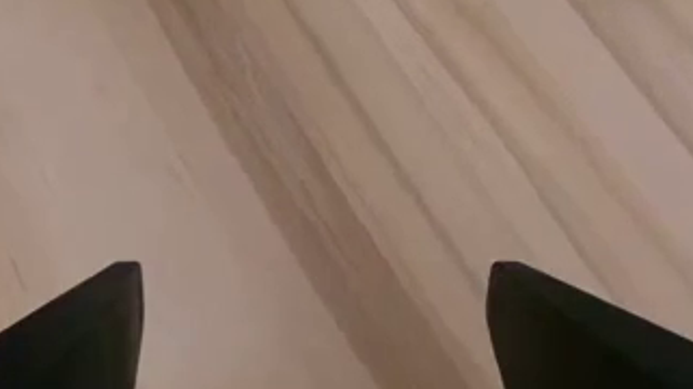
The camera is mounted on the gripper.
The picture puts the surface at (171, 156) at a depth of 26.6 centimeters.
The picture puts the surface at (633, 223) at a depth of 26.6 centimeters.
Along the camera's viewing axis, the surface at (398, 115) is 27.3 centimeters out.
